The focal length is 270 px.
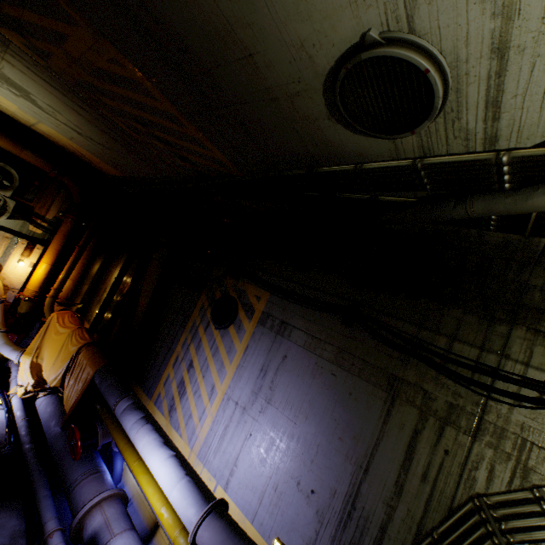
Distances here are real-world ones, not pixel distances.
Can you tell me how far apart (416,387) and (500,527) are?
5.03 ft

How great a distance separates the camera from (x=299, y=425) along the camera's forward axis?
465 cm

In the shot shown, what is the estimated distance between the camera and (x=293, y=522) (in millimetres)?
4188

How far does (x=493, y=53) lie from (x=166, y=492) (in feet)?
19.9

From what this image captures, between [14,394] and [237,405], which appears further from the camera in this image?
[14,394]

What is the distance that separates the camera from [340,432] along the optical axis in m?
4.27

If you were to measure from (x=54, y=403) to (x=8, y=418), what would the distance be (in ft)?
3.18

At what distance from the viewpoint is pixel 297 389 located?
4.89 m

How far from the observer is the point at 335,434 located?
4.29m

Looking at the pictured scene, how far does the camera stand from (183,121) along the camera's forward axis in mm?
3779

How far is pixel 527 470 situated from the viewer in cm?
309

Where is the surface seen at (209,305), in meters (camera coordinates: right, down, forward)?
(-1.61, 0.83, 6.92)

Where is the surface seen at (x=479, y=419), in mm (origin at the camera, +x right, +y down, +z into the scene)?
(2621, 1865, 3459)

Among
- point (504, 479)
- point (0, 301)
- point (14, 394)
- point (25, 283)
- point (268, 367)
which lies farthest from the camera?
point (25, 283)

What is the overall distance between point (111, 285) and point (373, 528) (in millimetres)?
9676

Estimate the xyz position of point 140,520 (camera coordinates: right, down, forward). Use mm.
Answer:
(-2735, 5160, 5664)

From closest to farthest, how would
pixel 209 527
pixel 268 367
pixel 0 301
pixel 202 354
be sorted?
pixel 209 527, pixel 268 367, pixel 202 354, pixel 0 301

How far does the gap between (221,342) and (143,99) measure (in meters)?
4.75

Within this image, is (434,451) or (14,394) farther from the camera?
(14,394)

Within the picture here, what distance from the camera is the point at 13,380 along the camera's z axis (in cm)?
783

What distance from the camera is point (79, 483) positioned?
538 cm

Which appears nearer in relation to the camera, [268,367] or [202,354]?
[268,367]

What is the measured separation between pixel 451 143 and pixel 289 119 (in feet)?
4.93
